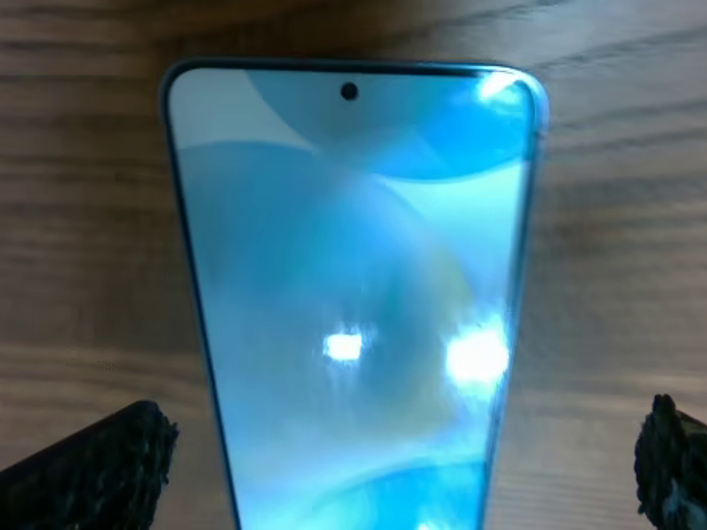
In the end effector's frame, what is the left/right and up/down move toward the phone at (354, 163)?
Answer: left: 11 millimeters / up: 43 millimeters
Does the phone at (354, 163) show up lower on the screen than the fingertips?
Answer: no
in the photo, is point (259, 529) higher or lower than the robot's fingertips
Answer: lower
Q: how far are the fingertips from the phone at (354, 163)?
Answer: 55 millimeters
